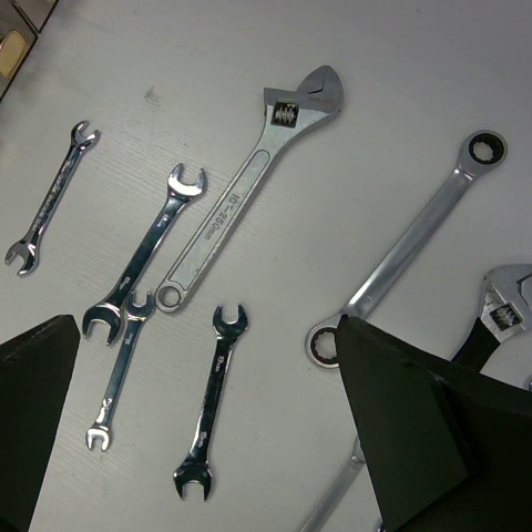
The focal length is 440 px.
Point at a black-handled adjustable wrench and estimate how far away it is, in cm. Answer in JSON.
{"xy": [507, 310], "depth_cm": 32.1}
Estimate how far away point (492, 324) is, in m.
0.324
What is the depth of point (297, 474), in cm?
33.1
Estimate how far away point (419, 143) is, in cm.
35.3
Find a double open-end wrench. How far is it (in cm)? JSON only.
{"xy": [210, 405], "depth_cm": 34.6}
